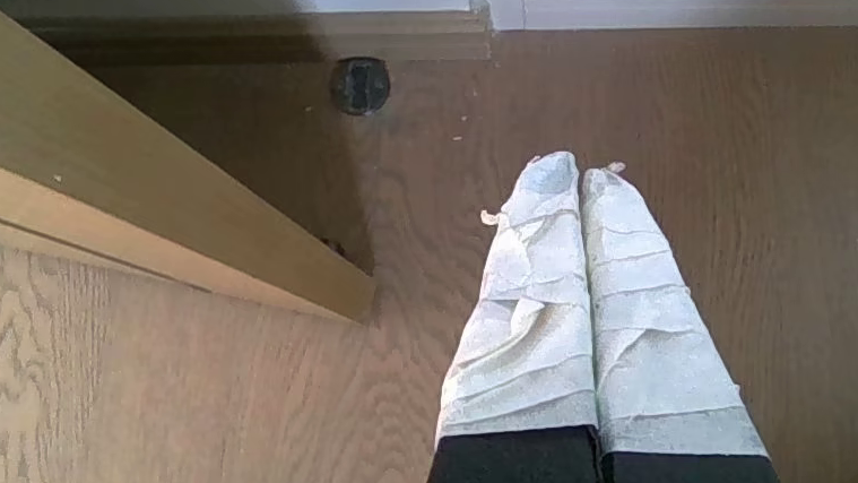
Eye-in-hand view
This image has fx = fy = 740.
I need to know which is nearer the camera, the light wooden panel at column 39, row 158 or the small round dark fitting at column 362, row 84.
Answer: light wooden panel
What is the true 3D distance from the small round dark fitting at column 362, row 84 to the light wooden panel at column 39, row 158 in inches? Roughly is fine. Digits only.
Answer: 21
